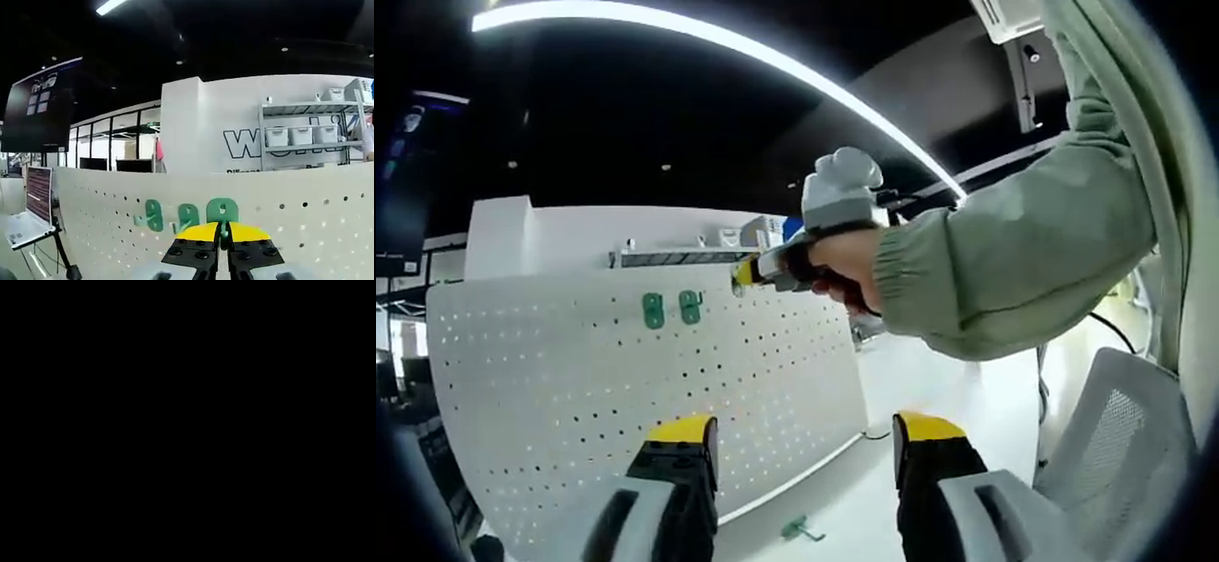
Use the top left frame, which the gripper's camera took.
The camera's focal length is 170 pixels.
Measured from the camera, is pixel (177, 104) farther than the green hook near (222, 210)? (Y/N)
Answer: Y
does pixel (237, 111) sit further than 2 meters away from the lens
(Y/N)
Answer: Y
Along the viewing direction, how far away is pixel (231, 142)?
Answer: 262.7 centimeters
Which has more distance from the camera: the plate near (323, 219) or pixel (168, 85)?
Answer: pixel (168, 85)
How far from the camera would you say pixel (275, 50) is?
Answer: 208.4 centimeters
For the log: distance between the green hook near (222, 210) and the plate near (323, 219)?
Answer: 12.1 centimeters
